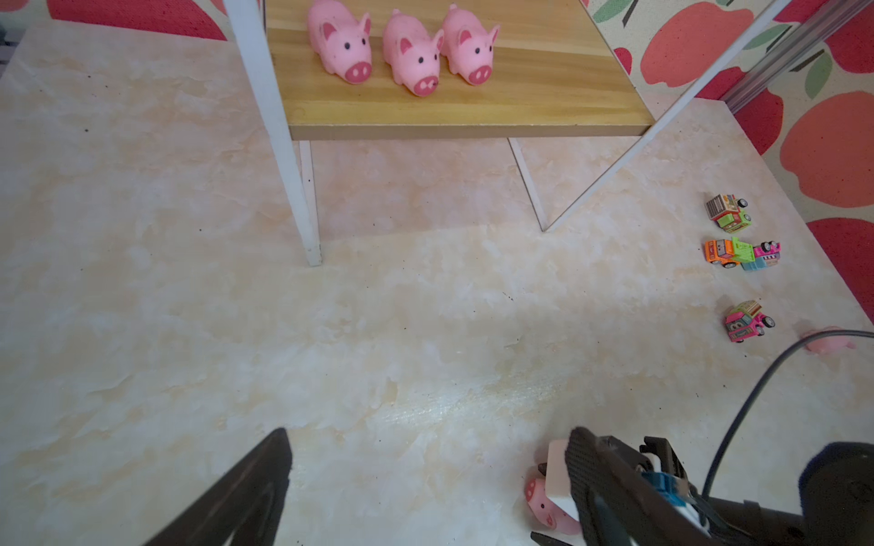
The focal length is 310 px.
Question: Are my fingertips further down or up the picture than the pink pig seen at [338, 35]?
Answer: The fingertips are further down in the picture.

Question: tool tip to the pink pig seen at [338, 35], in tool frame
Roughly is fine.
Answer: My fingers reach the pink pig seen at [338, 35] once I move 0.05 m to the left, 0.12 m up and 0.15 m forward.

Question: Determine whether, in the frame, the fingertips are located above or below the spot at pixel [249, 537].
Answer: The fingertips appear above the spot at pixel [249, 537] in the frame.

